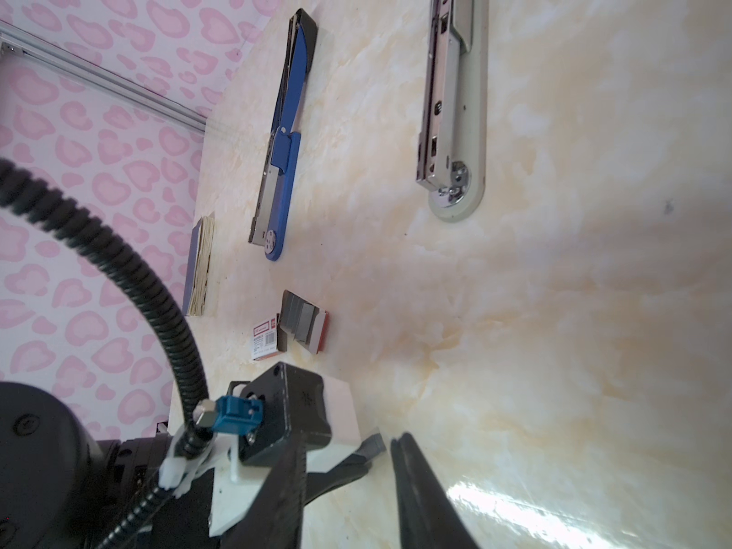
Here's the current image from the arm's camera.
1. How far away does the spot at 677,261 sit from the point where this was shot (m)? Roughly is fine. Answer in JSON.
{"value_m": 0.13}
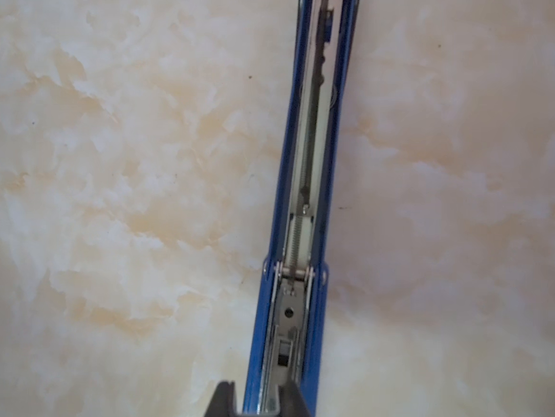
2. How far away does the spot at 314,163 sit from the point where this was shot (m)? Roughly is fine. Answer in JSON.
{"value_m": 0.14}
